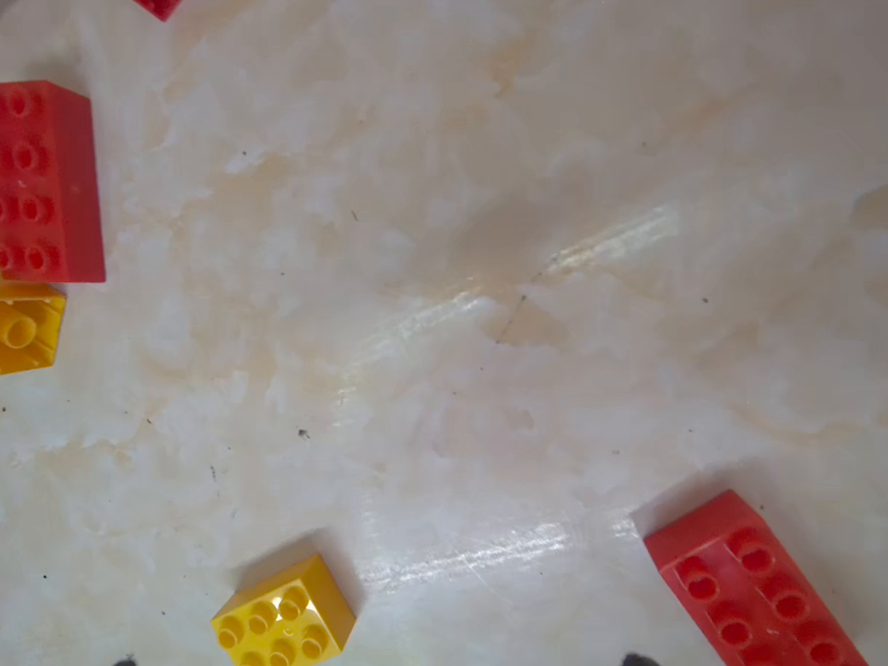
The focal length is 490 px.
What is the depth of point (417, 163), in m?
0.161
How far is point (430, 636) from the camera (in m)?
0.197
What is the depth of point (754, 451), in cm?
15.4
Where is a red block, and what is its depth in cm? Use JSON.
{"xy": [745, 593], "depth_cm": 14.6}
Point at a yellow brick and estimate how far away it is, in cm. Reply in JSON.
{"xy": [282, 626], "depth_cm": 19.0}
